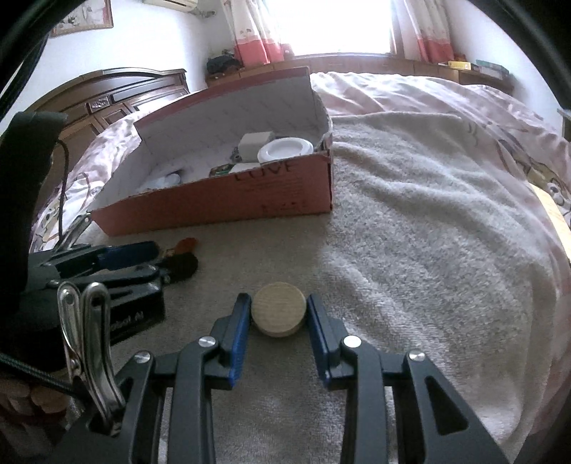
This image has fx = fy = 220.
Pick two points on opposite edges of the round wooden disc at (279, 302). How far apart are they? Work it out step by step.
Real size ≈ 3.2 cm
Opposite edges: (279, 281), (279, 338)
Apparent size = 338 − 281 = 57 px
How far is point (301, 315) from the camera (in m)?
0.110
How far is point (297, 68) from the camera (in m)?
0.191
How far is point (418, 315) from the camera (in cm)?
10.1
